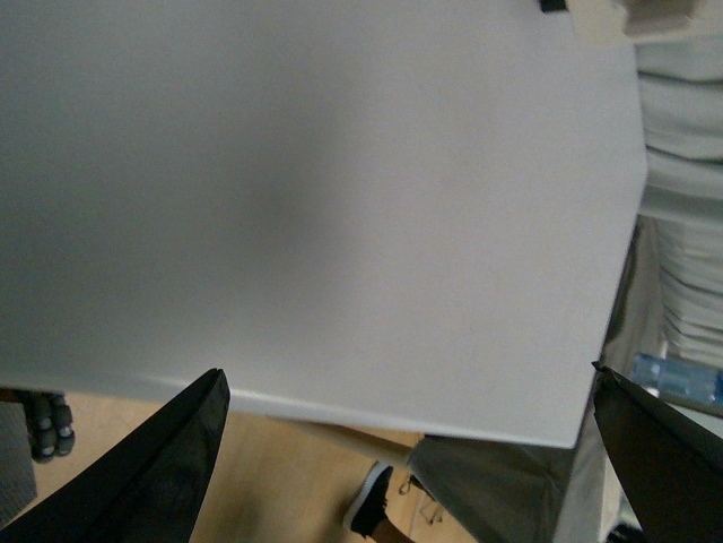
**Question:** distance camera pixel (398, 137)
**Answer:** Around 22.2cm

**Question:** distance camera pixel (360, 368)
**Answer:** Around 22.7cm

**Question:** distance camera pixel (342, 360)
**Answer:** Around 21.5cm

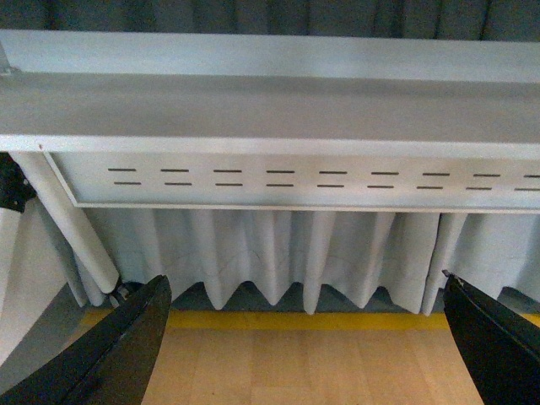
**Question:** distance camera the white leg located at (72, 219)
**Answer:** Around 59.5cm

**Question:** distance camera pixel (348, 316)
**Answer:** Around 82.1cm

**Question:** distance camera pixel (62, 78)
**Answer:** Around 51.6cm

